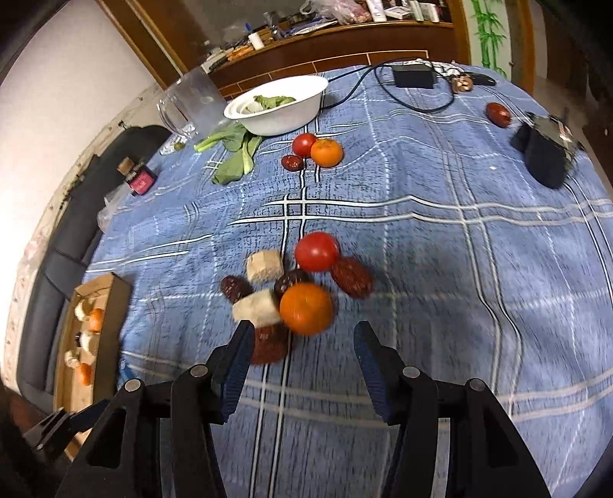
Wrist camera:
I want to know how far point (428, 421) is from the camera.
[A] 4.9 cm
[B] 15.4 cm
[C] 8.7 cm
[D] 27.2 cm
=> [A] 4.9 cm
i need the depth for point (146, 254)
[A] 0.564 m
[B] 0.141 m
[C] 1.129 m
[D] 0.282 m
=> [D] 0.282 m
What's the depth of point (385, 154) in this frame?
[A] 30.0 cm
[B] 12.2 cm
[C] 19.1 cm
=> [C] 19.1 cm
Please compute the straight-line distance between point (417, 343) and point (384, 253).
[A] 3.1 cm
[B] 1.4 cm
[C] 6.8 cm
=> [C] 6.8 cm
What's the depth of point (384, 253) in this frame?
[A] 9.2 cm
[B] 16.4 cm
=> [B] 16.4 cm
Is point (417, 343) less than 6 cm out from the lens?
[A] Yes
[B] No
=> [B] No
